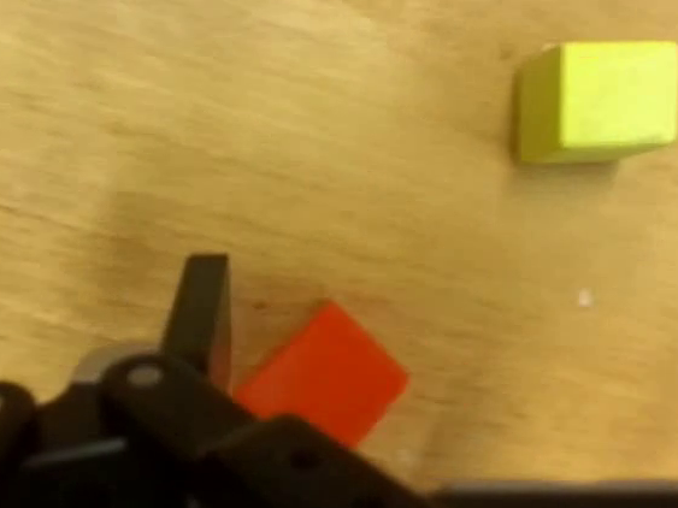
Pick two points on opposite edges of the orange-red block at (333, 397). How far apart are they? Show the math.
True size ≈ 3.4 cm
Edge pixels: (282, 346), (369, 433)
Size in pixels = √((369 − 282)² + (433 − 346)²) = 123 px
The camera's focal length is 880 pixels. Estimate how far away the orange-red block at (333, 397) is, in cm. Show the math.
Distance from the camera = focal length × true size ÷ size in pixels = 880 × 3.4 ÷ 123 = 24.3 cm
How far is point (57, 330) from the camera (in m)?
0.24
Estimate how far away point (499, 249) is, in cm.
26.1
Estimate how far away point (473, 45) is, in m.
0.26
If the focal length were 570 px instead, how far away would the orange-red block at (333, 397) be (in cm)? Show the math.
Distance from the camera = focal length × true size ÷ size in pixels = 570 × 3.4 ÷ 123 = 15.8 cm
